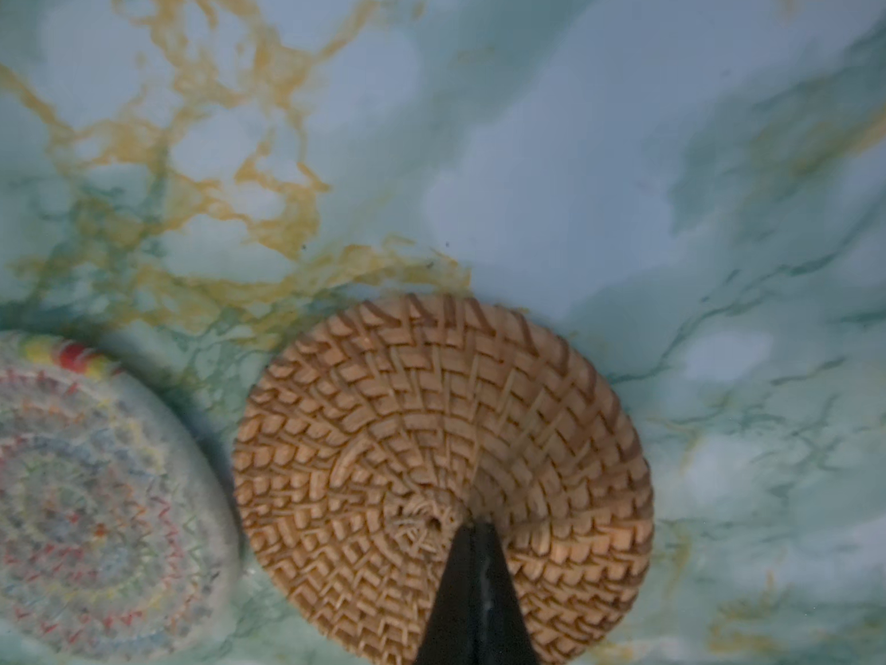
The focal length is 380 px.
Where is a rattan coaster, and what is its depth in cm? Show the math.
Location: (430, 414)
Edges: (235, 493), (648, 471)
Size in the image = √((648 - 235)² + (493 - 471)²) = 414 px
Physical size ≈ 10.0 cm
Distance from the camera = focal length × physical size / size in the image = 380 × 10.0 / 414 = 9.2 cm
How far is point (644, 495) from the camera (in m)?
0.085
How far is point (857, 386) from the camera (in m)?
0.082
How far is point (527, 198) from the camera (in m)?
0.078
